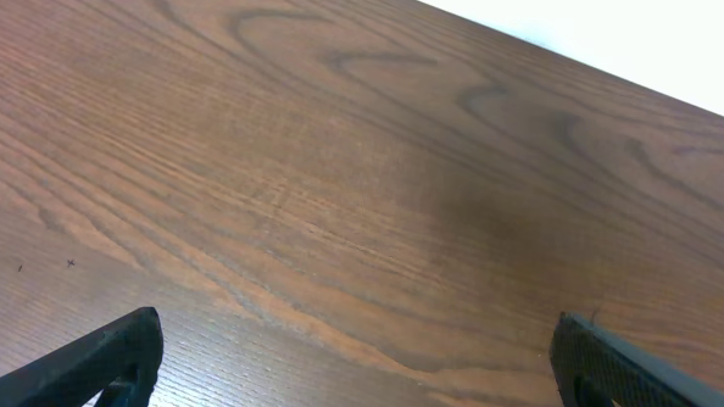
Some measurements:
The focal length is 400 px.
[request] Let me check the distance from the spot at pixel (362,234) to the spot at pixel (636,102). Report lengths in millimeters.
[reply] 307 millimeters
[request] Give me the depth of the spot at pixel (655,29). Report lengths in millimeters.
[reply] 342 millimeters
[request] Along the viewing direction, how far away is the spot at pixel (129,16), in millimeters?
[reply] 380 millimeters
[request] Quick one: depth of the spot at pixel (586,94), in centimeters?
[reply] 39.3 centimeters
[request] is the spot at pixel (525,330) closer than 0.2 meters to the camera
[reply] no
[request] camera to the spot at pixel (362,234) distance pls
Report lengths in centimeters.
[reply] 33.8 centimeters
